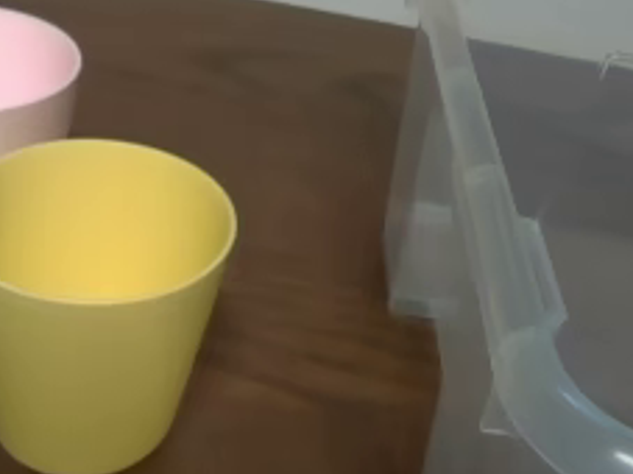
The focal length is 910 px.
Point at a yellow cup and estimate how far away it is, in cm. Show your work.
Location: (93, 227)
Edges: (16, 454), (120, 142)
Size in pixels = √((120 - 16)² + (454 - 142)²) = 329 px
Actual size ≈ 9.9 cm
Depth = focal length · actual size / size in pixels = 910 · 9.9 / 329 = 27.4 cm
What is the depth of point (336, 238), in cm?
40.9
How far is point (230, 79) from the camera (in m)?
0.512
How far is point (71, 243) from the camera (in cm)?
29.3
